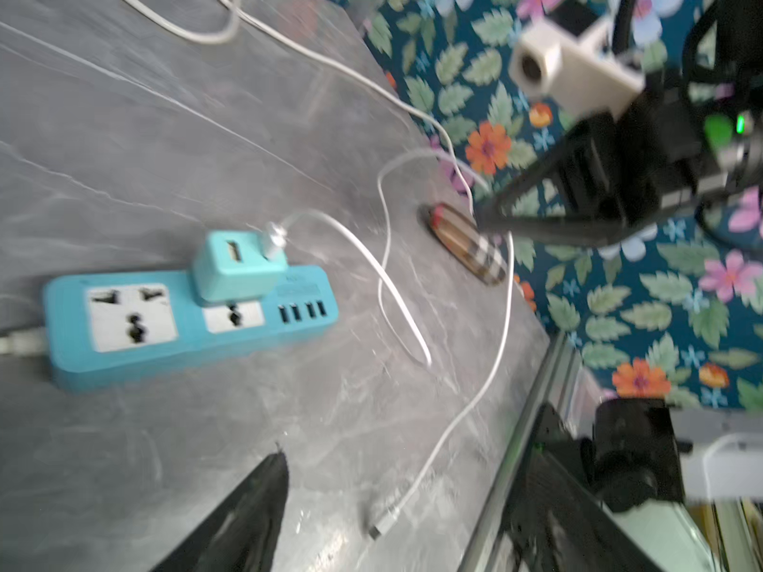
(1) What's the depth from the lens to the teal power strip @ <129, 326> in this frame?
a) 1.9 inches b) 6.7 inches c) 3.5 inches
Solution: b
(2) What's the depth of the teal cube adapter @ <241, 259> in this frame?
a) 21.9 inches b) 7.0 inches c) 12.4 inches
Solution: b
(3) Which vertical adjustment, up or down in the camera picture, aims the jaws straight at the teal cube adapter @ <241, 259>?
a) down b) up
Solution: b
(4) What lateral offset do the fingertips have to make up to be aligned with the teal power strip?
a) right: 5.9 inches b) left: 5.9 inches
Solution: b
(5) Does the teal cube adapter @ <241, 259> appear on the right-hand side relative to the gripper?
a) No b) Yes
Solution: a
